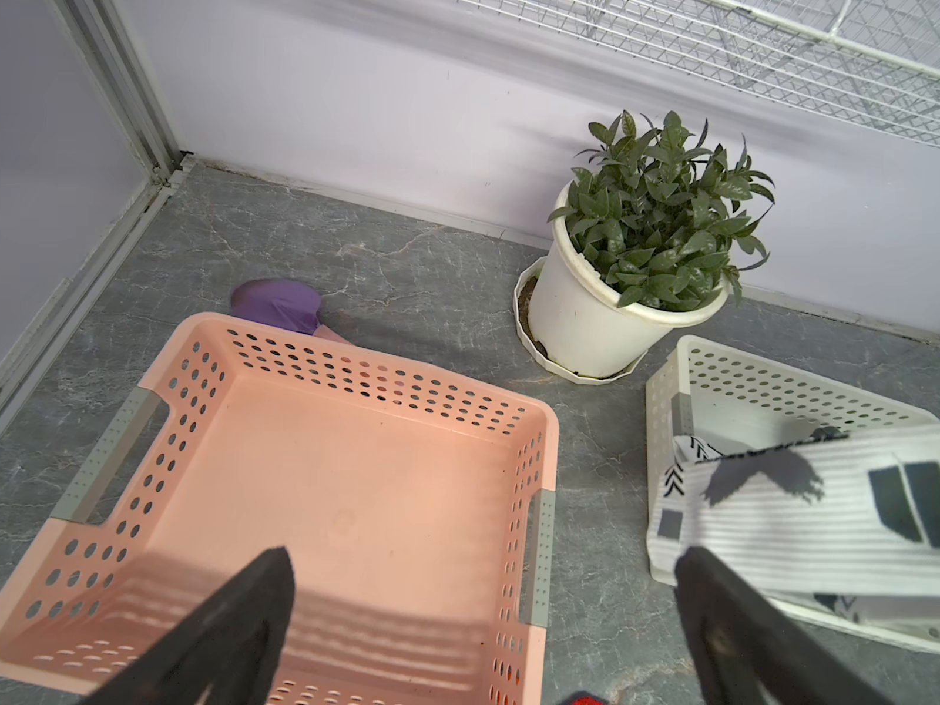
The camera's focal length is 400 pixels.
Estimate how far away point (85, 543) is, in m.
0.241
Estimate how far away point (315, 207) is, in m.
0.483
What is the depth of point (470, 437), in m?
0.380
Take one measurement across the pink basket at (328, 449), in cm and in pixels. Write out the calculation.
True span ≈ 30.3 cm
Opposite edges: (62, 498), (551, 528)
Apparent span = √((551 - 62)² + (528 - 498)²) = 490 px
